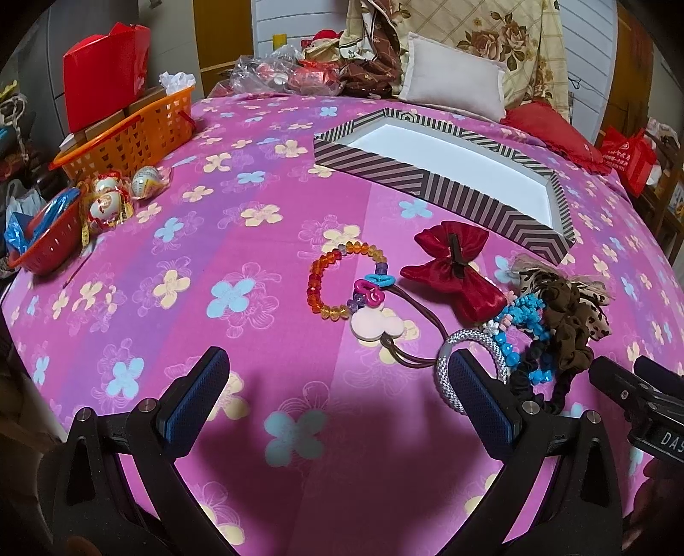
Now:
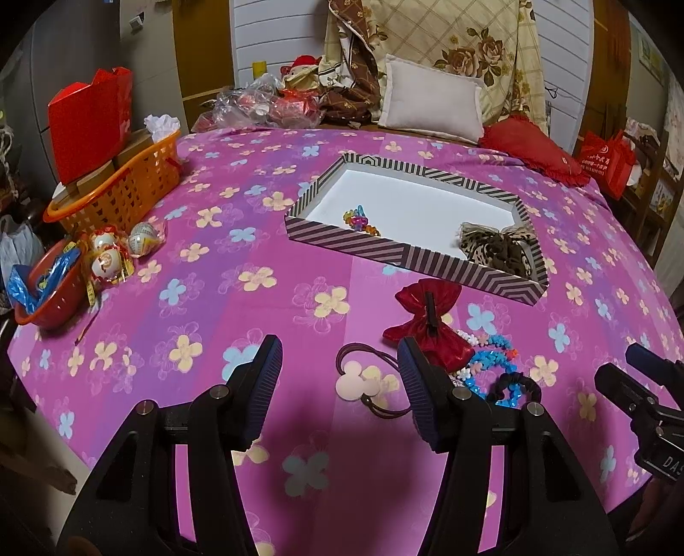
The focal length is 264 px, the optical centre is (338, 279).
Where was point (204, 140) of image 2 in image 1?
[220, 103]
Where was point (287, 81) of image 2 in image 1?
[308, 53]
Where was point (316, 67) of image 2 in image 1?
[338, 41]
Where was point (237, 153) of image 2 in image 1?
[253, 113]
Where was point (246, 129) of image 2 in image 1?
[264, 94]
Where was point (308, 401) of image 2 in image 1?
[305, 344]
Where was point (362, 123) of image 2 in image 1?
[382, 96]
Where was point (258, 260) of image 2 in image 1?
[265, 198]
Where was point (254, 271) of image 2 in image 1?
[259, 208]
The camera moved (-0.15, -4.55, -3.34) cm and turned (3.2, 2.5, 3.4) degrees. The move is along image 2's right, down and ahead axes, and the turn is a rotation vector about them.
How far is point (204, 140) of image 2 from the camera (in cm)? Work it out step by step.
In image 1: (220, 103)
Lens distortion: too large to triangulate
Depth by eye ≈ 62.2 cm
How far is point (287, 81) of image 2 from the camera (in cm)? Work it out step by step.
In image 1: (308, 53)
Lens distortion: too large to triangulate
Depth by eye ≈ 81.8 cm
